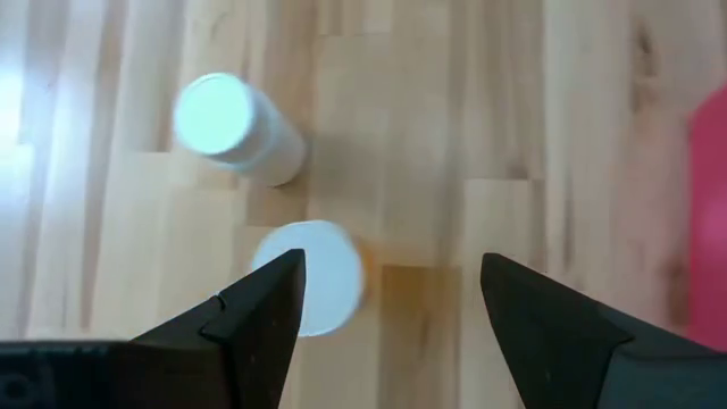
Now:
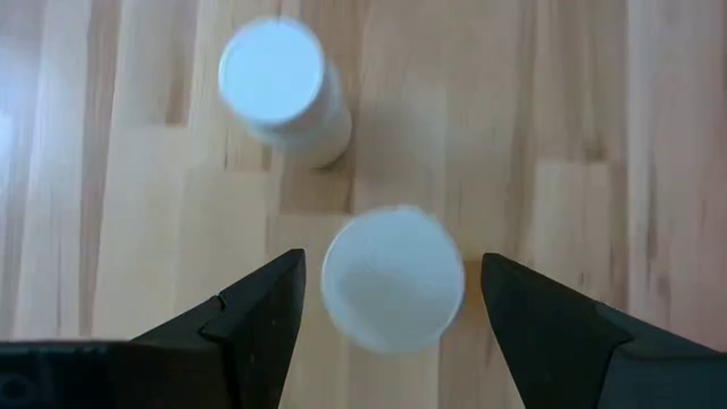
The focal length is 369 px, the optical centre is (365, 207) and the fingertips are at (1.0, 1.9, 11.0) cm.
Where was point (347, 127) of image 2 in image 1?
[298, 153]
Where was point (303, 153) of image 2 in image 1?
[257, 175]
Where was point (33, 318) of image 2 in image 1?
[43, 319]
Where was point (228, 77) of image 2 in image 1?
[181, 119]
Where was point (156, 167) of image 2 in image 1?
[145, 187]
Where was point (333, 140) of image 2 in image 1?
[284, 163]
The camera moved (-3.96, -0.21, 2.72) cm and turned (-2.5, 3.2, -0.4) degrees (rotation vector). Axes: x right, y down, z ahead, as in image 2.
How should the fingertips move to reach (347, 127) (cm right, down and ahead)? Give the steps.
Same point in image 1: (298, 153)
Lens distortion: small
Corrected for the turn = (298, 153) rotated by (2.5, -3.2, 0.4) degrees = (276, 135)
Disparity in x = 276 - 347 = -71 px
Pixels from centre = 276 - 365 = -89 px
Depth = (focal length × move right - pixels from centre × move ahead) / disparity = (369 × (-3.96) - (-89) × 2.72) / (-71) = (-1461.24 - (-242.08)) / (-71) = -1219.16 / (-71) = 17.2 cm
Right of the camera = (x - centre x) × depth / focal length = (347 - 365) × 17.2 / 369 = -0.8 cm
Down from the camera = (y - centre y) × depth / focal length = (127 - 207) × 17.2 / 369 = -3.7 cm
Offset = (right, down, depth) - fingertips = (-0.8, -3.7, 17.2) - (1.0, 1.9, 11.0) = (-1.8, -5.6, 6.2) cm
Is that point where the fingertips would close? no
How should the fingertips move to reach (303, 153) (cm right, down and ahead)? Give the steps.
Same point in image 1: (257, 175)
Lens distortion: small
Corrected for the turn = (257, 175) rotated by (2.5, -3.2, 0.4) degrees = (234, 157)
Disparity in x = 234 - 303 = -69 px
Pixels from centre = 234 - 365 = -131 px
Depth = (focal length × move right - pixels from centre × move ahead) / disparity = (369 × (-3.96) - (-131) × 2.72) / (-69) = (-1461.24 - (-356.32)) / (-69) = -1104.92 / (-69) = 16.0 cm
Right of the camera = (x - centre x) × depth / focal length = (303 - 365) × 16.0 / 369 = -2.7 cm
Down from the camera = (y - centre y) × depth / focal length = (153 - 207) × 16.0 / 369 = -2.3 cm
Offset = (right, down, depth) - fingertips = (-2.7, -2.3, 16.0) - (1.0, 1.9, 11.0) = (-3.7, -4.2, 5.0) cm
Is that point where the fingertips would close? no
